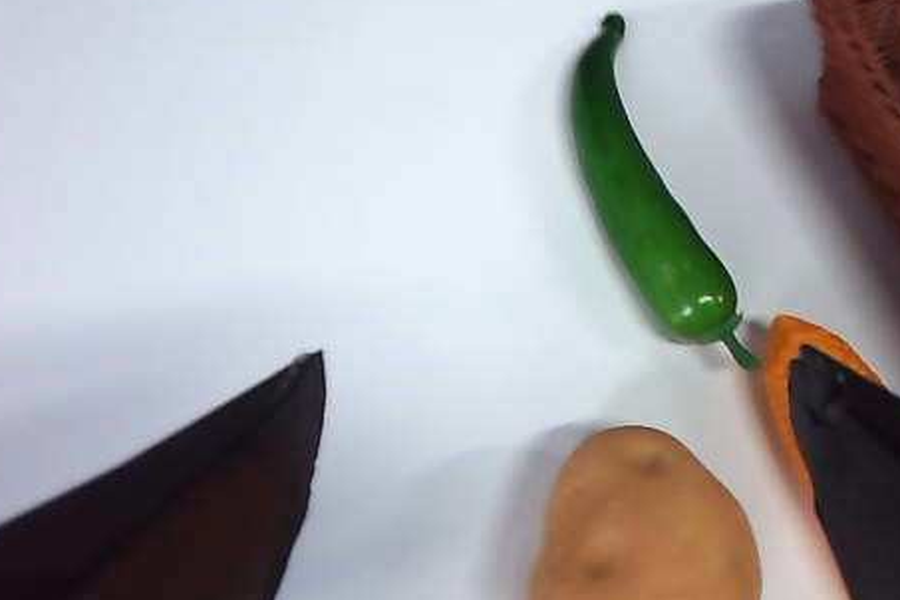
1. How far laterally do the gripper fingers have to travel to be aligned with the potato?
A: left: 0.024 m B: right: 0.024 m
B
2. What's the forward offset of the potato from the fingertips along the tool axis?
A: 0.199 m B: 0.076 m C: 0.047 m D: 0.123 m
B
